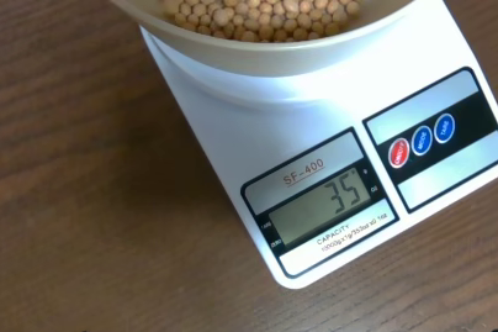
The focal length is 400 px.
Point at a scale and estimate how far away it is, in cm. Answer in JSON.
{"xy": [349, 146], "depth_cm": 21.3}
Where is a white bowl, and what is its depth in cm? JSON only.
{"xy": [253, 59], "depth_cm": 13.8}
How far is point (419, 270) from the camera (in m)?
0.224
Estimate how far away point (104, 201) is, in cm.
21.2
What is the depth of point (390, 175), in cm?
21.6
